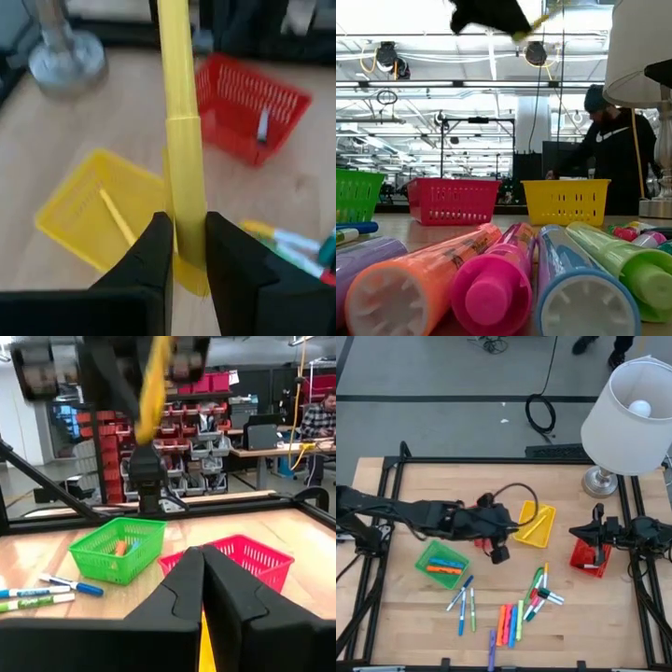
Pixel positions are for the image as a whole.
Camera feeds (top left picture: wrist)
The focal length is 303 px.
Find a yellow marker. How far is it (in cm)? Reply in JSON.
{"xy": [181, 131], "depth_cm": 9.8}
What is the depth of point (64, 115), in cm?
48.5
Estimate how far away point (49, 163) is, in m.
0.433
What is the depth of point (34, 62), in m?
0.512
